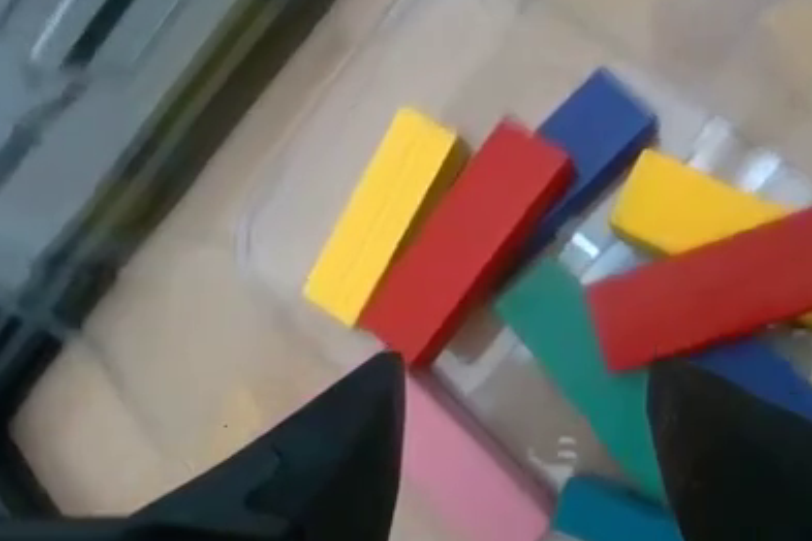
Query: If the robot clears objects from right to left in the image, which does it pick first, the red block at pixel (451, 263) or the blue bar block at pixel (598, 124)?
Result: the blue bar block
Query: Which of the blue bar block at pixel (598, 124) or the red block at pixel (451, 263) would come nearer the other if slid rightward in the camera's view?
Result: the red block
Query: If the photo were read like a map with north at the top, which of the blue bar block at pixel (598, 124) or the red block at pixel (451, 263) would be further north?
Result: the blue bar block
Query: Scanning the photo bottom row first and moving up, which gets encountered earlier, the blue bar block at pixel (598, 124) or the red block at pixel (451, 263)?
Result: the red block
